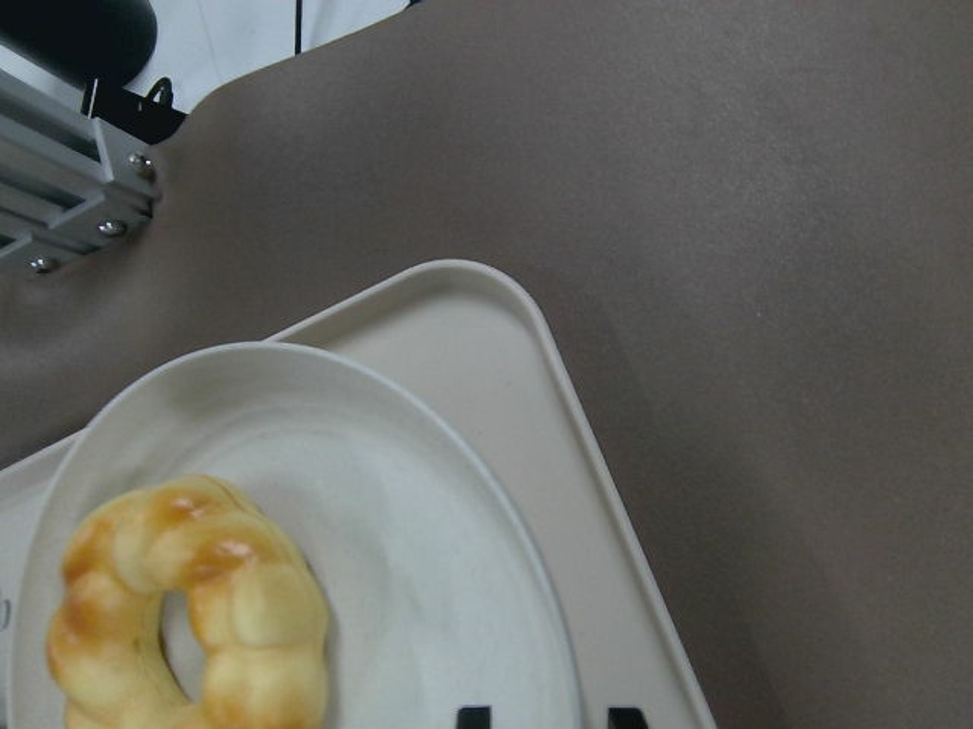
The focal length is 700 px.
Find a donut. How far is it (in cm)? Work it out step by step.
Pixel: (190, 535)
Opposite edges: (63, 602), (324, 602)
Apparent span = 324 - 63 = 261 px
Real span: about 7.0 cm
Distance = focal length * real span / apparent span = 700 * 7.0 / 261 = 18.8 cm
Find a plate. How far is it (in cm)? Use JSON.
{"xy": [417, 545], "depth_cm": 19.3}
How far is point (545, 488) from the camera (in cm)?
21.5
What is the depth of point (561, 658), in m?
0.18
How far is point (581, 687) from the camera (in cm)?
20.4
